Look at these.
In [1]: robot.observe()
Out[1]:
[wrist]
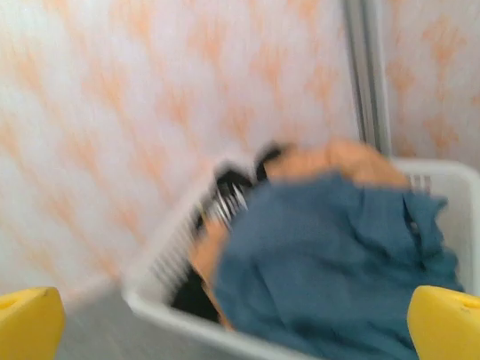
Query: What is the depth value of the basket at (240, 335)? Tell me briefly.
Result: Somewhere near 321 mm.
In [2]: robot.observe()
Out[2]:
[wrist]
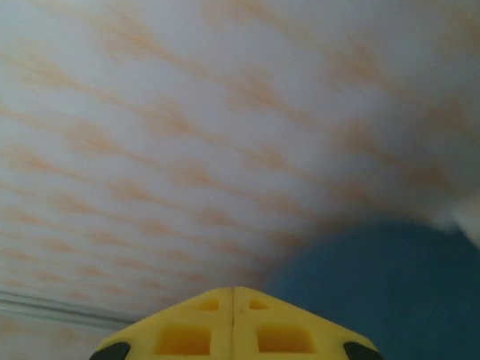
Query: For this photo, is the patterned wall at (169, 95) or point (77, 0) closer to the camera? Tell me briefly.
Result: Point (77, 0), I think.
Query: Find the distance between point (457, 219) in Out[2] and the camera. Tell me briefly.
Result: Roughly 484 mm.
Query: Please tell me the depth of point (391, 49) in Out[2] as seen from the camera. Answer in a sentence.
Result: The camera is 289 mm from point (391, 49) in Out[2].
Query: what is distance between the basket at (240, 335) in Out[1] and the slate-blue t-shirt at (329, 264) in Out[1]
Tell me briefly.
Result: Around 105 mm.
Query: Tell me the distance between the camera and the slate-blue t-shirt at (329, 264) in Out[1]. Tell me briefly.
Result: Looks like 321 mm.
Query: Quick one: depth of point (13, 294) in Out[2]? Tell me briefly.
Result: Looks like 739 mm.
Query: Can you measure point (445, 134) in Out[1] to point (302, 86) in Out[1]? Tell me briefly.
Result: Best guess: 203 mm.
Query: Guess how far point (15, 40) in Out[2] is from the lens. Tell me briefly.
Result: Somewhere near 286 mm.
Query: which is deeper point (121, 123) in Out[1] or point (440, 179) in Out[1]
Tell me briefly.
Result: Farther: point (121, 123) in Out[1]
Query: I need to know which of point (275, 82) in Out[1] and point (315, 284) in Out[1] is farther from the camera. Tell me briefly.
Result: Point (275, 82) in Out[1], by depth.
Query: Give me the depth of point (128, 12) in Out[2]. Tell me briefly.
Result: 267 mm from the camera.
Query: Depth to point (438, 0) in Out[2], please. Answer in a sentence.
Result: It's 258 mm away.
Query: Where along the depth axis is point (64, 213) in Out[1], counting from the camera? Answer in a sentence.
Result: The camera is 497 mm from point (64, 213) in Out[1].
